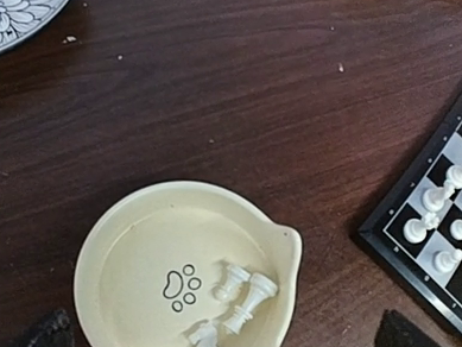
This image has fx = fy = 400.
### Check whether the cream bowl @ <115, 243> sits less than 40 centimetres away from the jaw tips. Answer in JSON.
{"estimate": true}

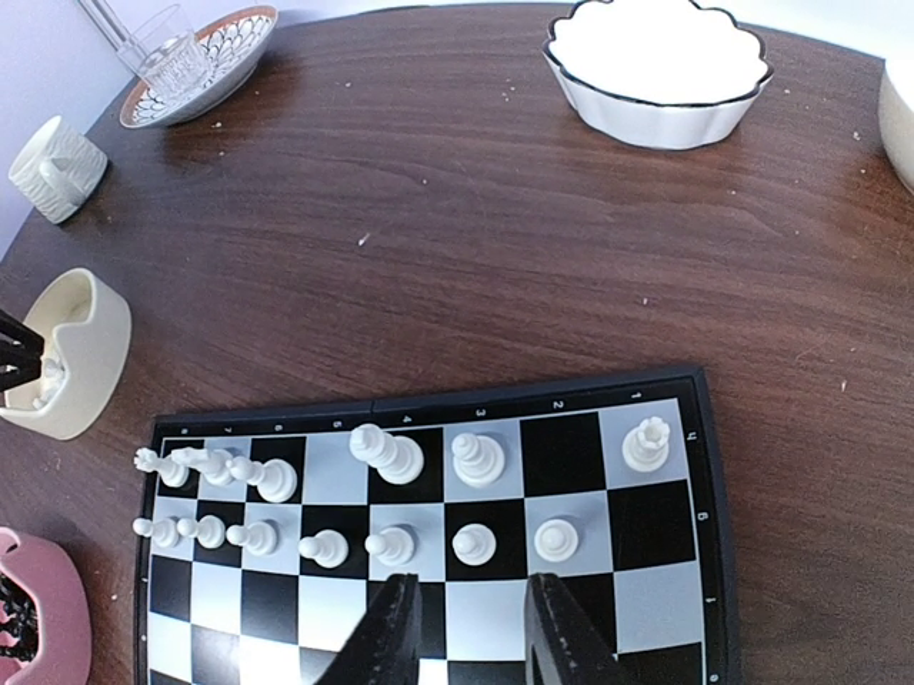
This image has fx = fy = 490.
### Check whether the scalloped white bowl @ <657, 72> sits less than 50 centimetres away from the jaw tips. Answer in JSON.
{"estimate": true}

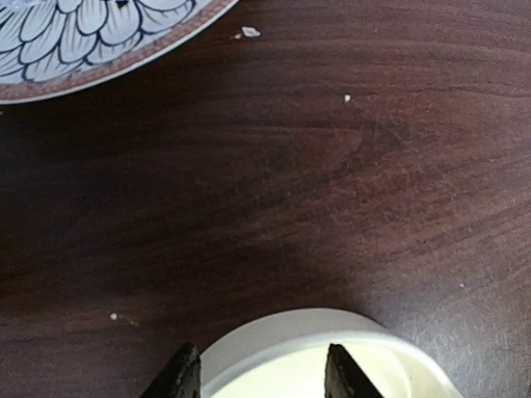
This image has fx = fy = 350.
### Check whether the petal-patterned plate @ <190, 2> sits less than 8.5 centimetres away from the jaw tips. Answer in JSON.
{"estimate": false}

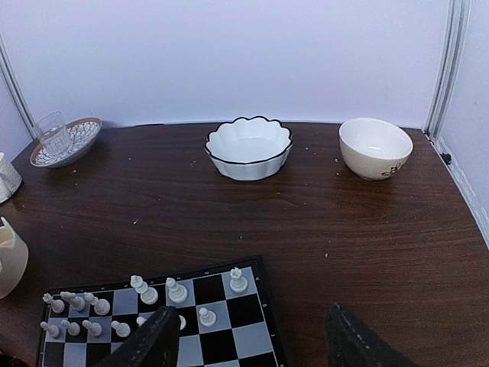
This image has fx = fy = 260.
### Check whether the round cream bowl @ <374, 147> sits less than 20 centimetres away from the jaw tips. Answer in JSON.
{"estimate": false}

